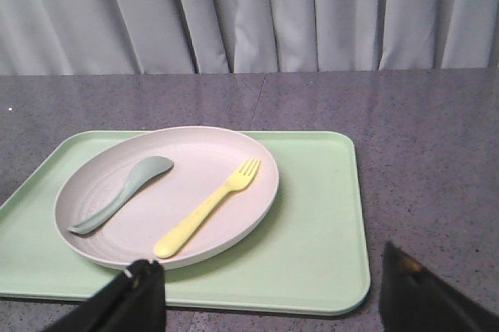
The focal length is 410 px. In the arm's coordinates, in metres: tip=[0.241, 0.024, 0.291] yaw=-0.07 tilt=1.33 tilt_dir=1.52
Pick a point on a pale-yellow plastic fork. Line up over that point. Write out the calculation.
Pale-yellow plastic fork: at (207, 210)
Where the gripper would land: below the image
Offset right in the image ≈ -0.074 m
Offset up in the image ≈ 0.236 m
Image right, in the arm's axes = (cos(yaw), sin(yaw)) = (cos(-0.07), sin(-0.07)) = (0.998, -0.070)
Image up, in the arm's axes = (-sin(yaw), cos(yaw)) = (0.070, 0.998)
Move = offset right × image right + offset up × image up = -0.074 × (0.998, -0.070) + 0.236 × (0.070, 0.998) = (-0.057, 0.241) m
Goal = tip + move = (0.241, 0.024) + (-0.057, 0.241) = (0.184, 0.265) m
Distance to move = √((-0.057)² + 0.241²) = 0.248 m
Lined up before moving (within 0.02 m)? 0.248 ≥ 0.02, so no
